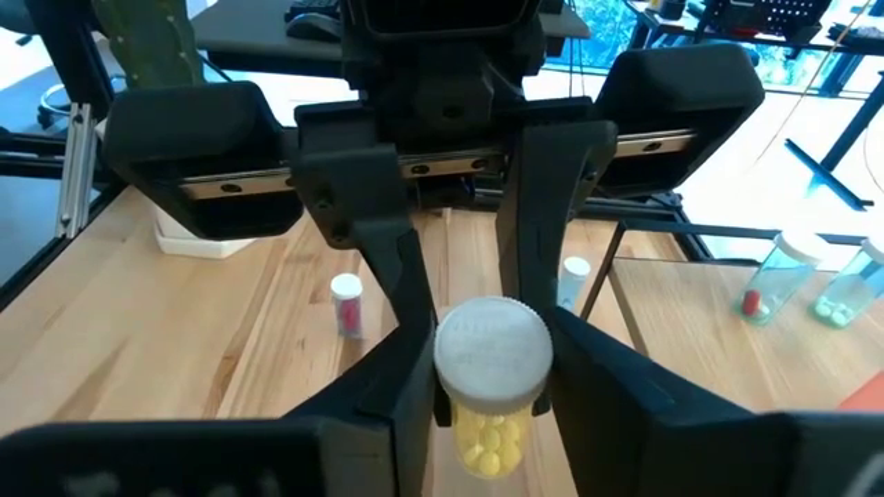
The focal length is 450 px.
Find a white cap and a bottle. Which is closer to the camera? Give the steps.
White cap: at (492, 351), depth ≈ 9.1 cm
Bottle: at (854, 289), depth ≈ 28.2 cm
Compare the depths: 9.1 < 28.2
Answer: white cap
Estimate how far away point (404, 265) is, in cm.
13.0
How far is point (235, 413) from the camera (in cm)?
36.0
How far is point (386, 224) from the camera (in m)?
0.131
